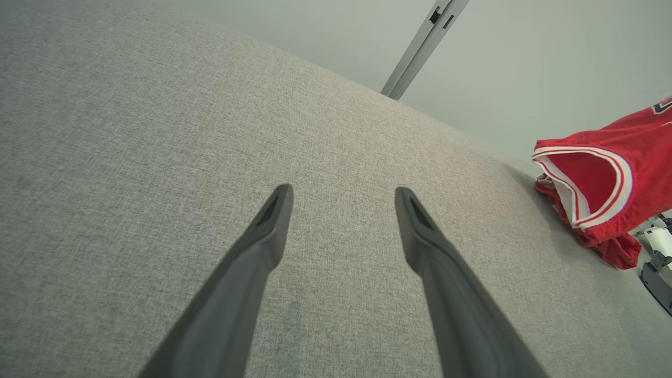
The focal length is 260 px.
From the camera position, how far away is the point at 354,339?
15.6 cm

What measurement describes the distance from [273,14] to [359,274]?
22.79 inches

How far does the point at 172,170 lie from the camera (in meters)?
0.167

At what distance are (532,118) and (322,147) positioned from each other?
87.1cm

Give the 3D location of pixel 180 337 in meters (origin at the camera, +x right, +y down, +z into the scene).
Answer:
(-0.034, 0.034, 0.055)

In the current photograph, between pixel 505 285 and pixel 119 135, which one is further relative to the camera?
pixel 505 285

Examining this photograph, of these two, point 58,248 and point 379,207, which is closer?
point 58,248

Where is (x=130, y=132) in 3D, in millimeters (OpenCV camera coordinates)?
(-139, -35, 170)

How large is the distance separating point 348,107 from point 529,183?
0.339 meters

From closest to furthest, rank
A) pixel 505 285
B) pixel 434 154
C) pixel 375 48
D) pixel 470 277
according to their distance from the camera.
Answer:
pixel 470 277 → pixel 505 285 → pixel 434 154 → pixel 375 48

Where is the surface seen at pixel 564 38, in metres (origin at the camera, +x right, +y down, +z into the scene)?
(0.590, -0.377, 0.634)

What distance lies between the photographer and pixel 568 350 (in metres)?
0.228

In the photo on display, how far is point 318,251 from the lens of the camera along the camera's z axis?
177mm

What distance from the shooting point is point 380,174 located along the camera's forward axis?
25.7 centimetres

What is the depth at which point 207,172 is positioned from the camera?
0.578 ft

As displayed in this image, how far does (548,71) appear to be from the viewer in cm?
69.7

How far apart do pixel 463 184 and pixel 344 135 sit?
0.537 ft

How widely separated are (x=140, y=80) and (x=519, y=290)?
0.385m

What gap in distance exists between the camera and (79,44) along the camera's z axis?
0.657 feet

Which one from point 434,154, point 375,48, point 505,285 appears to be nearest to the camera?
point 505,285

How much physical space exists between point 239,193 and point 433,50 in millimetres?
676

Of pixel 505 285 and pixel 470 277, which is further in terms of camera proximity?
pixel 505 285

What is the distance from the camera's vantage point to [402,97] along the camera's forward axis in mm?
756
